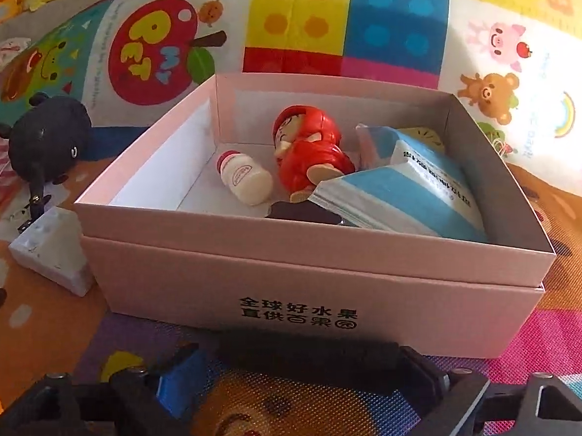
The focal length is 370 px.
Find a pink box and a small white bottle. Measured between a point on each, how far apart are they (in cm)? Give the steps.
Pink box: at (313, 285), depth ≈ 13.6 cm
Small white bottle: at (244, 177), depth ≈ 22.5 cm
Gap in the image plane ≈ 7.3 cm
Depth gap = 22.5 - 13.6 = 8.9 cm
Total distance = √(gap in the image plane² + depth gap²) = √(7.3² + 8.9²) = 11.5 cm
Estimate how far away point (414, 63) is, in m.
0.311
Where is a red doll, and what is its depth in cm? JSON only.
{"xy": [309, 148], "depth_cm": 21.8}
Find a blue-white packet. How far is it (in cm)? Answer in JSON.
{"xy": [412, 191], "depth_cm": 16.5}
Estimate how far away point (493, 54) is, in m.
0.292
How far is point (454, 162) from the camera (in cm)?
22.4
